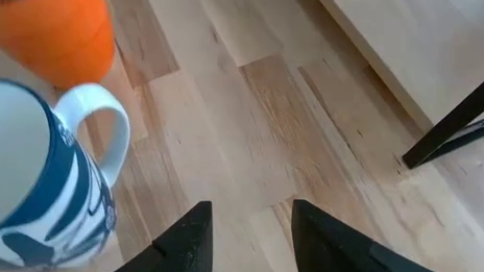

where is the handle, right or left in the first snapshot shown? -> left
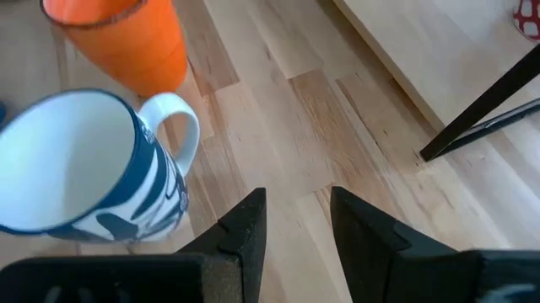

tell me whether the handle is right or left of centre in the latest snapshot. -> left
